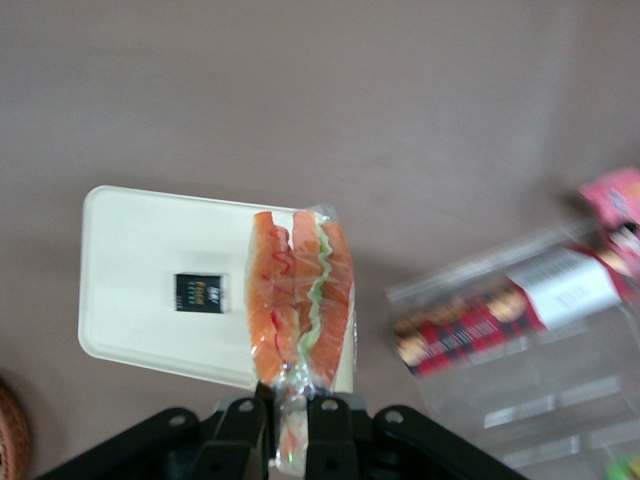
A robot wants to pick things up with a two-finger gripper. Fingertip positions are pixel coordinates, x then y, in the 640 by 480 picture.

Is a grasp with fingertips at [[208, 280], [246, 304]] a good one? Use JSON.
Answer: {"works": false, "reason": "finger_hits_object"}

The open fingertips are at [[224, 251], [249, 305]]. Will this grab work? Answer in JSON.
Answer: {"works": false, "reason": "misses"}

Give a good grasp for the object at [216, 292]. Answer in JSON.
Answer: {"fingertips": [[205, 266], [205, 315]]}

